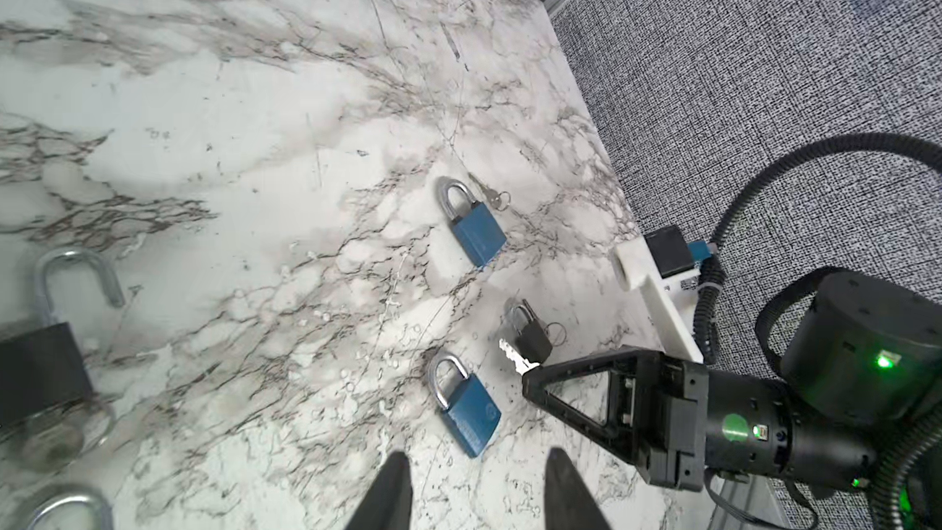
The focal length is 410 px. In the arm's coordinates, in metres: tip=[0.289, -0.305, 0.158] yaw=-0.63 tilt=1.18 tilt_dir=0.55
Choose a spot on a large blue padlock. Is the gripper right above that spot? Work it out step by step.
Large blue padlock: at (468, 410)
Spot straight below the gripper: (247, 497)
Error right in the image ≈ 0.120 m
Error up in the image ≈ 0.048 m
Image right, in the arm's axes = (cos(yaw), sin(yaw)) = (cos(-0.63), sin(-0.63)) = (0.808, -0.589)
Image up, in the arm's axes = (-sin(yaw), cos(yaw)) = (0.589, 0.808)
Move = error right * image right + error up * image up = 0.120 * (0.808, -0.589) + 0.048 * (0.589, 0.808) = (0.125, -0.032) m
New position = tip + move = (0.289, -0.305) + (0.125, -0.032) = (0.414, -0.337) m
Length of the move = sqrt(0.125^2 + (-0.032)^2) = 0.129 m
Lined up (within 0.02 m)? 0.129 >= 0.02, so no
